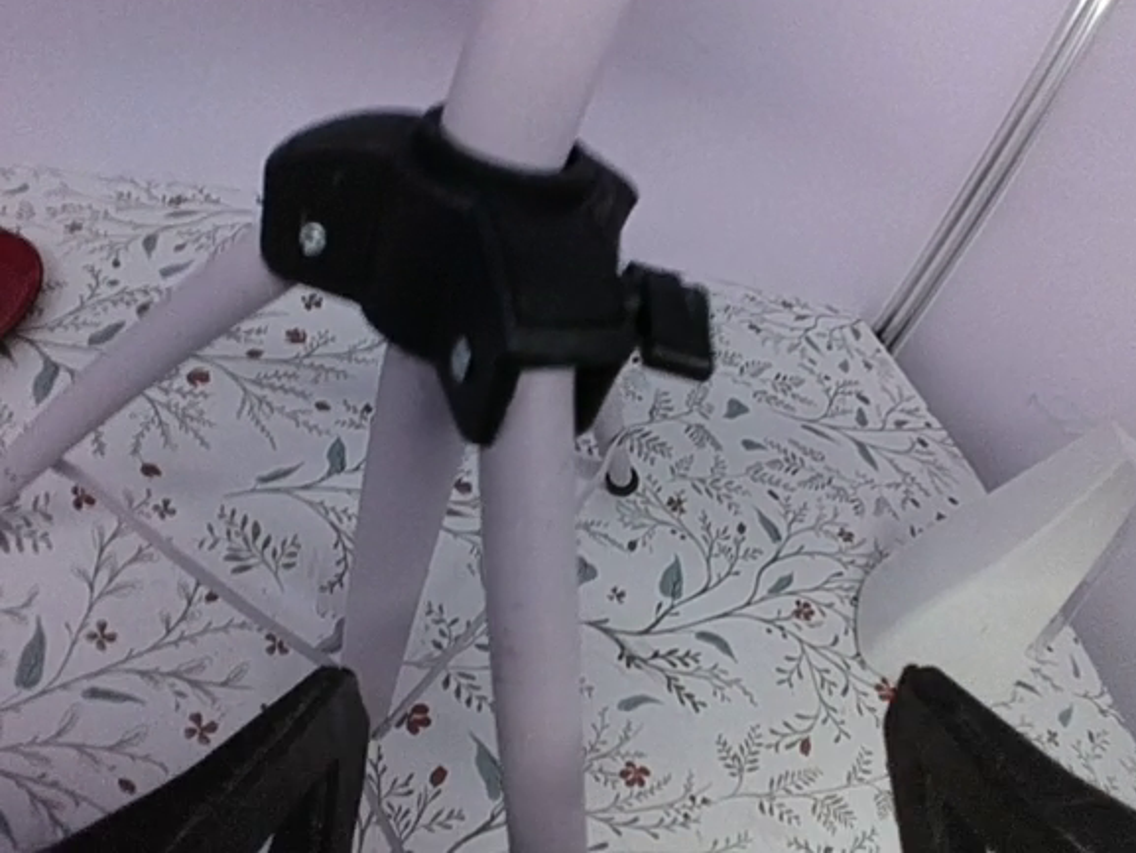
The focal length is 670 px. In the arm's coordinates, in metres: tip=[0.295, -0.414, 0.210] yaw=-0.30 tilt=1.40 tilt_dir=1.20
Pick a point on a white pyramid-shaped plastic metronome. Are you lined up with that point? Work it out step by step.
White pyramid-shaped plastic metronome: at (959, 601)
Where the gripper would land if lowered straight down: below the image
Offset right in the image ≈ 0.252 m
Offset up in the image ≈ 0.148 m
Image right, in the arm's axes = (cos(yaw), sin(yaw)) = (cos(-0.30), sin(-0.30)) = (0.955, -0.296)
Image up, in the arm's axes = (-sin(yaw), cos(yaw)) = (0.296, 0.955)
Move = offset right * image right + offset up * image up = 0.252 * (0.955, -0.296) + 0.148 * (0.296, 0.955) = (0.284, 0.067) m
New position = tip + move = (0.295, -0.414) + (0.284, 0.067) = (0.579, -0.347) m
Distance to move = sqrt(0.284^2 + 0.067^2) = 0.292 m
Lined up (within 0.02 m)? 0.292 >= 0.02, so no
